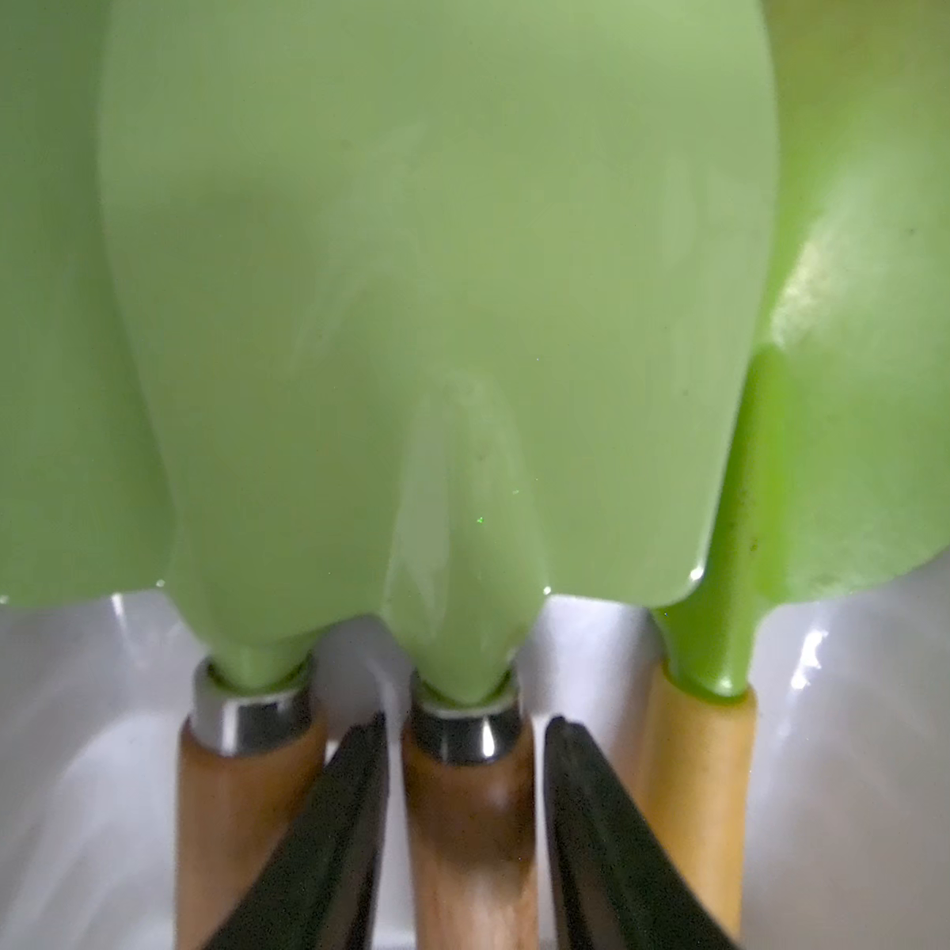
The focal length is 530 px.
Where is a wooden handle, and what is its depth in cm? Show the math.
Location: (471, 806)
Endpoints: (408, 837), (535, 834)
Span in the image = √((535 - 408)² + (837 - 834)²) = 127 px
Physical span ≈ 2.0 cm
Distance = focal length × physical span / span in the image = 530 × 2.0 / 127 = 8.3 cm
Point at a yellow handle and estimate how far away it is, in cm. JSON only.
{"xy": [698, 734], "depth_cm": 8.5}
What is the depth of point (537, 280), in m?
0.06
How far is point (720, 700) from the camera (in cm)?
8.6
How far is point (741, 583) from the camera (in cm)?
8.2
